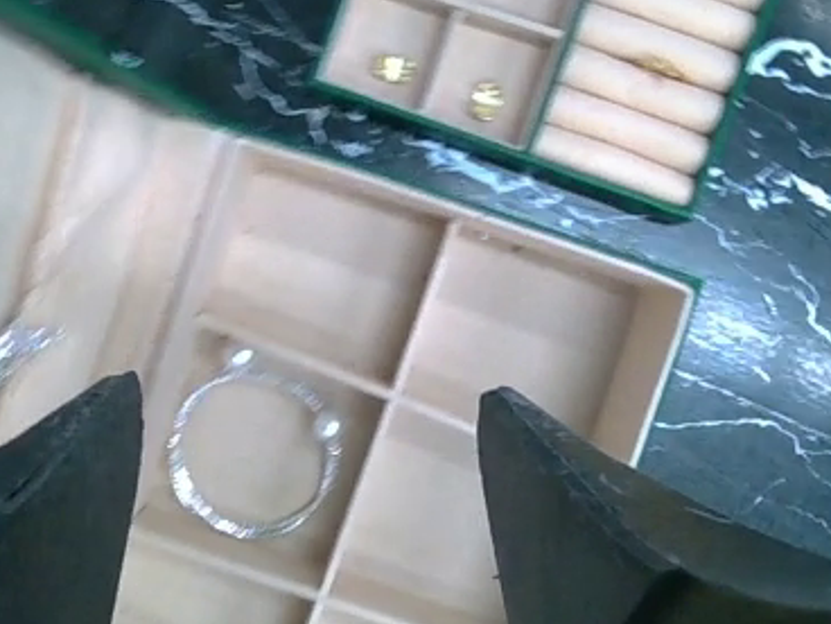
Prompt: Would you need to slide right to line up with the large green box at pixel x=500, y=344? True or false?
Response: True.

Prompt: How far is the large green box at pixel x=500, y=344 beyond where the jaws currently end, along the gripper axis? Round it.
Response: 13 cm.

